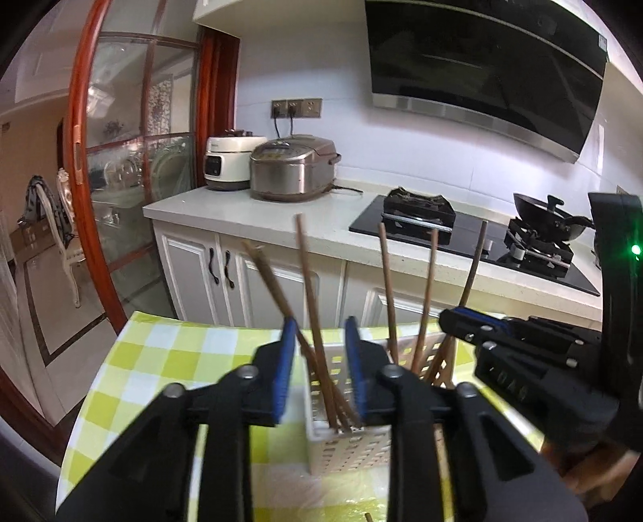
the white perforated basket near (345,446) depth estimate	14.1 centimetres
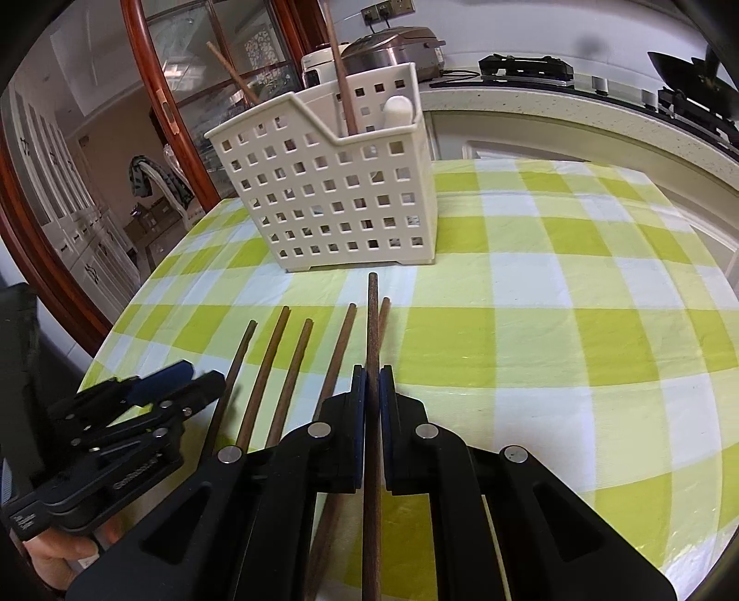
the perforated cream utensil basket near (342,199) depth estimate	18.5 centimetres
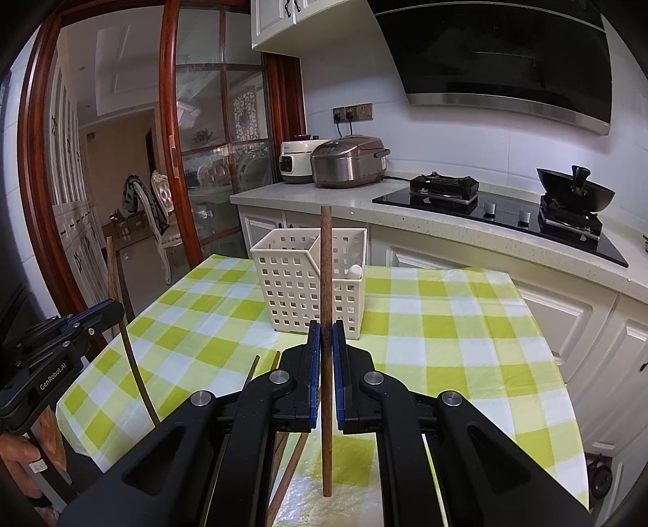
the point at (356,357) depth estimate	9.5 centimetres
